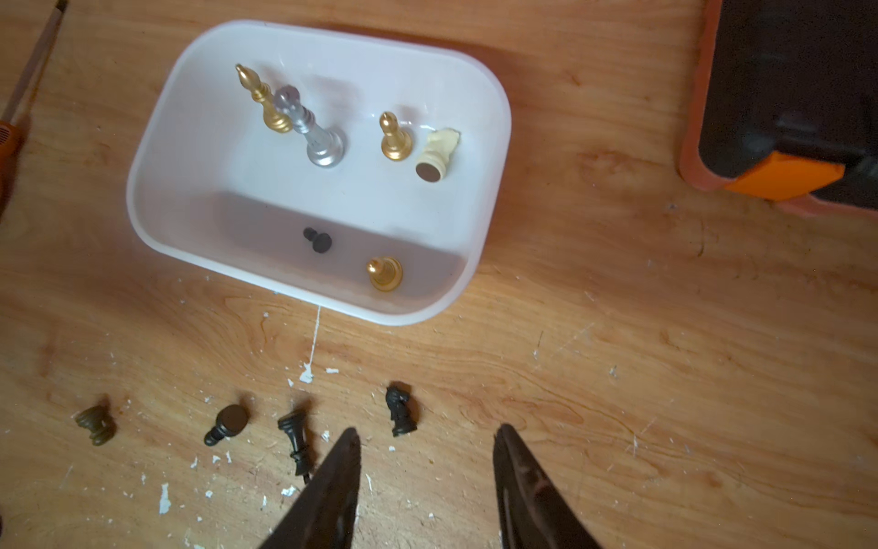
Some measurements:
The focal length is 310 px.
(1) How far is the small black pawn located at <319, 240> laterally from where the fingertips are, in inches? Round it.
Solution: My estimate is 3 inches left.
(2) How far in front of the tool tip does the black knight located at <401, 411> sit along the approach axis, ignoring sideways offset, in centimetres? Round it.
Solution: 9 centimetres forward.
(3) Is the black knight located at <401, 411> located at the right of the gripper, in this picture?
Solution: no
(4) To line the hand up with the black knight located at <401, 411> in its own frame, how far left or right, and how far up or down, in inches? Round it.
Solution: The gripper should go 1 inch left and 4 inches down.
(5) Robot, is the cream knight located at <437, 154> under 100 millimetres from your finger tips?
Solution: no
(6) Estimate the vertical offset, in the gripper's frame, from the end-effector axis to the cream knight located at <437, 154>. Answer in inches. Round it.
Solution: The up/down offset of the cream knight located at <437, 154> from the tool axis, in the end effector's frame, is 2 inches up.
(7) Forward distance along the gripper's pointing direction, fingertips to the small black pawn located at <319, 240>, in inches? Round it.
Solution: 6 inches along the approach axis.
